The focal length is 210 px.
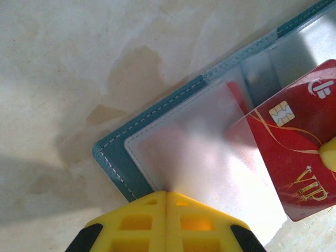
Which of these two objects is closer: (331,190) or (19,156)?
(19,156)

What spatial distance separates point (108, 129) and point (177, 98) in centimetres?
3.2

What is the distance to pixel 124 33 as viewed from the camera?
8.1cm

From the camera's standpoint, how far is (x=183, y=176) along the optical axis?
0.096 meters

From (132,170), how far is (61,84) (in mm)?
45

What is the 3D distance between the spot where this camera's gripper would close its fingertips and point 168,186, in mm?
8

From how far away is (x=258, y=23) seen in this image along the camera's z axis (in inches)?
3.89

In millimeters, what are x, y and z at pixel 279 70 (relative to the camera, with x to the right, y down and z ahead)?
(59, -29, 104)

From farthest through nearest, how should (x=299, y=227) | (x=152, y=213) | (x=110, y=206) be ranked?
(x=299, y=227), (x=110, y=206), (x=152, y=213)

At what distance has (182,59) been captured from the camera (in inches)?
3.57

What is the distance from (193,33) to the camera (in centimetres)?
9.0

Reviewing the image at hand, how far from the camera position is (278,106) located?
91 mm

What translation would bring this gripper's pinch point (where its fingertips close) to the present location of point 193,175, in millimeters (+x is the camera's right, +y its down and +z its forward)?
(12, -12, 3)

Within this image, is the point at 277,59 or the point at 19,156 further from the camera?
the point at 277,59

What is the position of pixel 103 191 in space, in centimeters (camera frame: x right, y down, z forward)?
(-2.7, 2.8, 9.1)

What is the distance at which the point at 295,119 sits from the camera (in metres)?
0.093

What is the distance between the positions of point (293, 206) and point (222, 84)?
75mm

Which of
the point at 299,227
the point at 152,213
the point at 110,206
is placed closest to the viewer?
the point at 152,213

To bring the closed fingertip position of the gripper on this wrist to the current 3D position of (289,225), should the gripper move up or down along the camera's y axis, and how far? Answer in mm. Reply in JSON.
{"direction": "down", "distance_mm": 30}

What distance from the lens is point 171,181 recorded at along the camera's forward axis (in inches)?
3.73

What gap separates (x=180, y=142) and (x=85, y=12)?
6.4 cm

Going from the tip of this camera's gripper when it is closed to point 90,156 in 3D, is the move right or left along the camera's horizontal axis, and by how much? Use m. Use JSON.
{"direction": "left", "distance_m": 0.032}

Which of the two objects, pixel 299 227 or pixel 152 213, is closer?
pixel 152 213

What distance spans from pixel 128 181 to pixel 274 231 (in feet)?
0.343

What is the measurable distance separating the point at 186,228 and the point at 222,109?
0.053 m

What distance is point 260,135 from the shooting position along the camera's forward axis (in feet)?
0.312

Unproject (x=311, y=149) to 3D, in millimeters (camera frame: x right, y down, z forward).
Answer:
(71, 11, 99)
